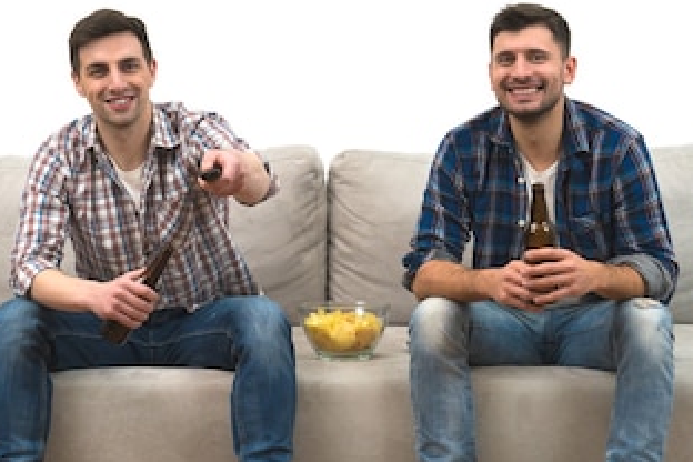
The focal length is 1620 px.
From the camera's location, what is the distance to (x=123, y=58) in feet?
10.1

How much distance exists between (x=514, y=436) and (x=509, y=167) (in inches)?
20.6

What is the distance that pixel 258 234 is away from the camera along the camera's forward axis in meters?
3.60

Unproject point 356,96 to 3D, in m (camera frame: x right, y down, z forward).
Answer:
(0.02, -0.34, 4.04)

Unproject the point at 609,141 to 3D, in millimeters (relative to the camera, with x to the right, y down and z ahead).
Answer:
(511, -175, 3141)

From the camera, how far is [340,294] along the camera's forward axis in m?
3.62

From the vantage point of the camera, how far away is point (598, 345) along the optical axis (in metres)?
3.10

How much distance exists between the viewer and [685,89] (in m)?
4.06

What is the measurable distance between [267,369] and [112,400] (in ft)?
1.06

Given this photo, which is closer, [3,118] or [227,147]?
[227,147]

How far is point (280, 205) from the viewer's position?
361cm

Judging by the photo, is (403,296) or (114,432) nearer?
(114,432)

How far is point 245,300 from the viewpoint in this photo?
3125 mm

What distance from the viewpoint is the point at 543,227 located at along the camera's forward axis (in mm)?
3110

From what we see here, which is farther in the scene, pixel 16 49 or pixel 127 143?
pixel 16 49

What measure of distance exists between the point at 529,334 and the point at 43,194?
99 cm

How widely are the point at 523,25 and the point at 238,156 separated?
1.95 ft

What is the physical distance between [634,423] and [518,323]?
14.2 inches

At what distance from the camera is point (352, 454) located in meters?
3.07

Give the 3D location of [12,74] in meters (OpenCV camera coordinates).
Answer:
(-0.84, -0.39, 4.03)

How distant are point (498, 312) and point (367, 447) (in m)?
0.38
